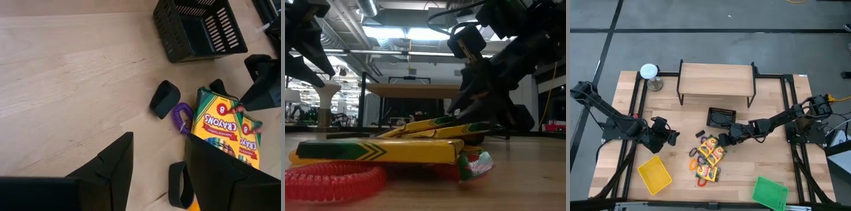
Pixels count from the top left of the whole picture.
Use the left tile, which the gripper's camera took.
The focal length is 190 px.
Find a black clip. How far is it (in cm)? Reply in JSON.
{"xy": [165, 98], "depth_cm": 24.9}
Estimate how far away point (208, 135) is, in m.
0.248
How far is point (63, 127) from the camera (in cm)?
18.8
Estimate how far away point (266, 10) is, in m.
0.625
